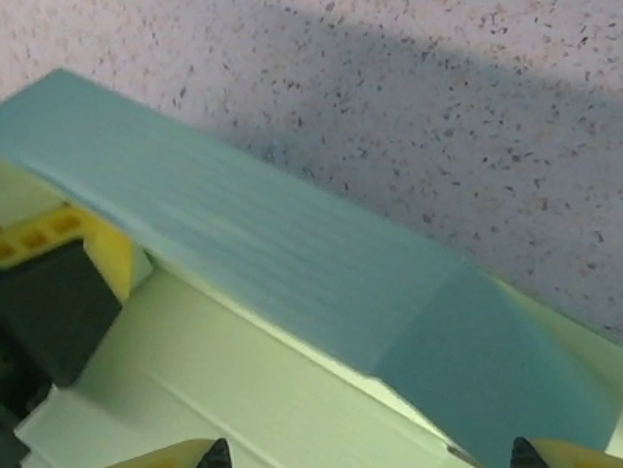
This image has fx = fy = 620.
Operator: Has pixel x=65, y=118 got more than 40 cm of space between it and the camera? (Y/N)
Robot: N
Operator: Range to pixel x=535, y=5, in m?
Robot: 0.232
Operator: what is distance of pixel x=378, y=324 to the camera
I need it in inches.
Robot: 4.9
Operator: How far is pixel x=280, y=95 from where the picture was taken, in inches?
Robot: 11.1
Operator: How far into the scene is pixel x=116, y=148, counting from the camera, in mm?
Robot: 169
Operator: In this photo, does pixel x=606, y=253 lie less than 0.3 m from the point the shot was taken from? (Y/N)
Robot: Y
